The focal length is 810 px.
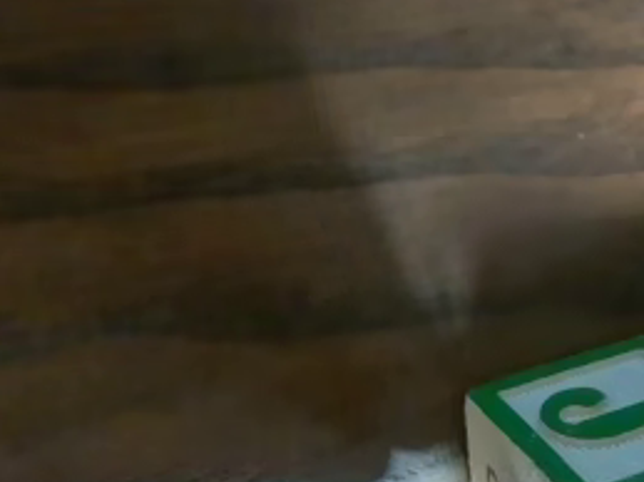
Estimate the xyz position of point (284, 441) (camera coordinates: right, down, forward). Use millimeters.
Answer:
(-4, 24, 96)

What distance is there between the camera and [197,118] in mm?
83

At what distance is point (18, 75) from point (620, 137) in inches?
2.63

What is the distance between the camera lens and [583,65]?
0.093 meters

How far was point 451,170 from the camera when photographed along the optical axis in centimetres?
9.2

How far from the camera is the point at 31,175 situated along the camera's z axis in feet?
0.265

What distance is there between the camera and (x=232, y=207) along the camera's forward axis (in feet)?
0.285

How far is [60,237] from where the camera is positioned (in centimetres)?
8.3

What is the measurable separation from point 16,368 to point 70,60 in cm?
3.1

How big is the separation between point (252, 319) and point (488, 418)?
1.18 inches

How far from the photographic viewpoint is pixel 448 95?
9.0 cm

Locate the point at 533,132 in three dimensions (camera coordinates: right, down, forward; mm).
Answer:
(25, -13, 94)

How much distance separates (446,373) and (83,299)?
1.69 inches

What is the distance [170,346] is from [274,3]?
0.037m

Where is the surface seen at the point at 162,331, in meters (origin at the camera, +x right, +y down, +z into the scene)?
(-0.016, 0.010, 0.089)

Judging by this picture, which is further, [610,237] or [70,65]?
[610,237]

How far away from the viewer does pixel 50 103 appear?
0.261 feet

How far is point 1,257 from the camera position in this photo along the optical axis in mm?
82

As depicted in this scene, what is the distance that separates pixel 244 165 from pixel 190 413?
28 millimetres

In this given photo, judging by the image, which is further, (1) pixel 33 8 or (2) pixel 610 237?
(2) pixel 610 237

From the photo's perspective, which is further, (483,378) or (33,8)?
(483,378)
